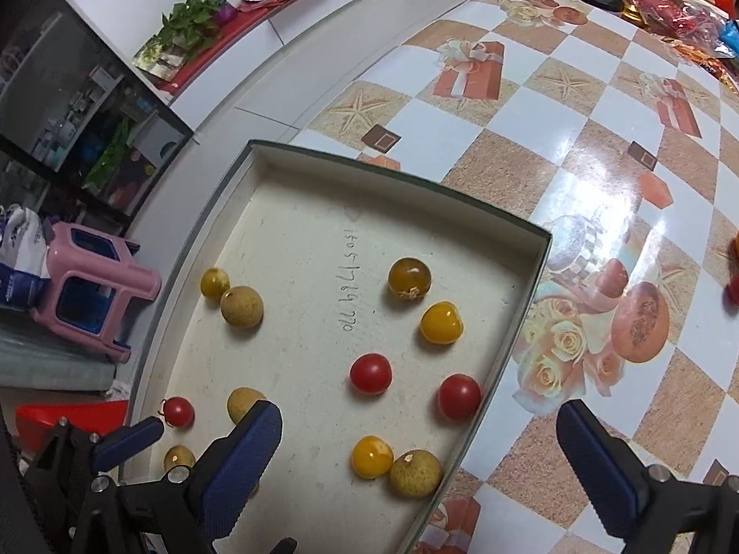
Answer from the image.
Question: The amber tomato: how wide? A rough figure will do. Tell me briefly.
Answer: Probably around 2 centimeters.

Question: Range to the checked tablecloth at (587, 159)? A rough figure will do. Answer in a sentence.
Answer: It's 20 centimeters away.

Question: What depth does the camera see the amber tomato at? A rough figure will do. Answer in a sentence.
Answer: That's 17 centimeters.

